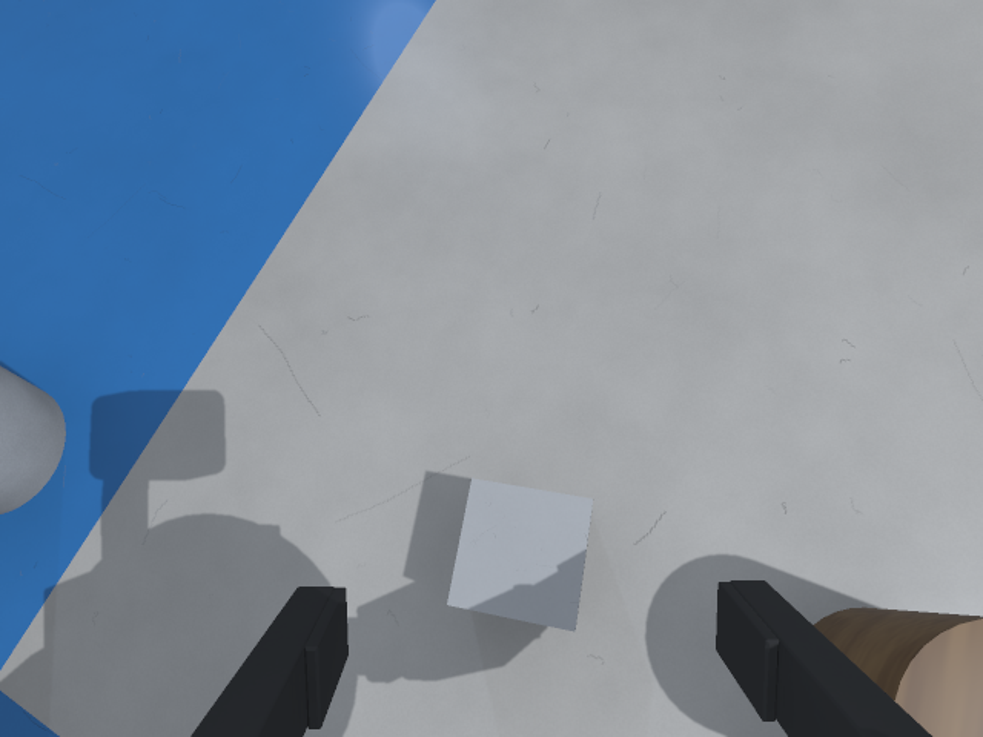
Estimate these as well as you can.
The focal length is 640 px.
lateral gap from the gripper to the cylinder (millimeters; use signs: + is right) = 81
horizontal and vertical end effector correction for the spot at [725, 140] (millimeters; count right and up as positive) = 89, 132
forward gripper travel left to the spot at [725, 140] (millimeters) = 139
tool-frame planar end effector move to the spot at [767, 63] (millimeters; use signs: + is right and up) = 110, 167
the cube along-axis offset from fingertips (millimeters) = 47
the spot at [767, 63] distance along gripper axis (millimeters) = 152
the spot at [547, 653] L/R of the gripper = right
